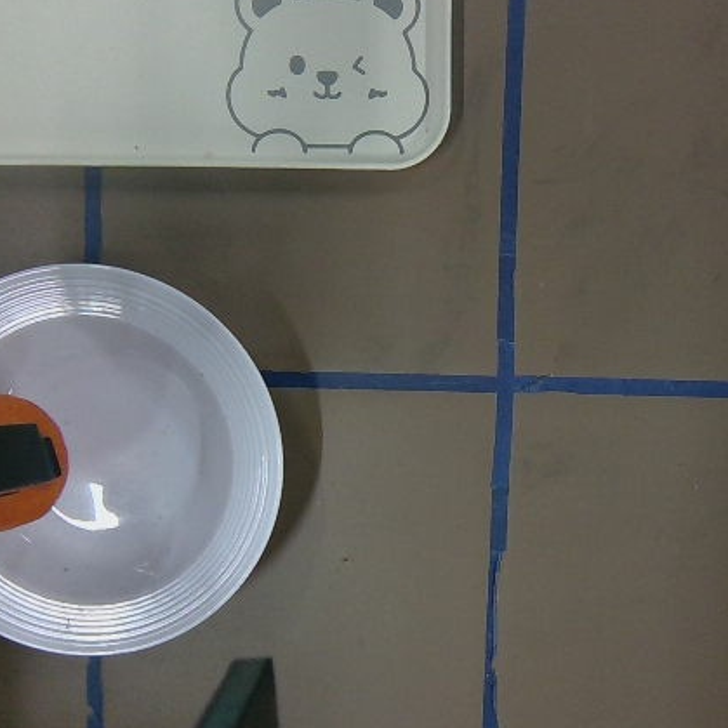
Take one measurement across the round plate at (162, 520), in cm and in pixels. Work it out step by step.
Real size ≈ 22.5 cm
Opposite edges: (76, 264), (106, 654)
Size in pixels = √((106 - 76)² + (654 - 264)²) = 391 px
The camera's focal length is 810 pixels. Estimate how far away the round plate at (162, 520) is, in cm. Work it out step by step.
Distance = focal length × real size / size in pixels = 810 × 22.5 / 391 = 46.6 cm
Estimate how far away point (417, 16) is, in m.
0.466
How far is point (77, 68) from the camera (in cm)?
46.6
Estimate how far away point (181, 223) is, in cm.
47.7
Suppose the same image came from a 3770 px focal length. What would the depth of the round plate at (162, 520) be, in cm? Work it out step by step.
Distance = focal length × real size / size in pixels = 3770 × 22.5 / 391 = 216.9 cm
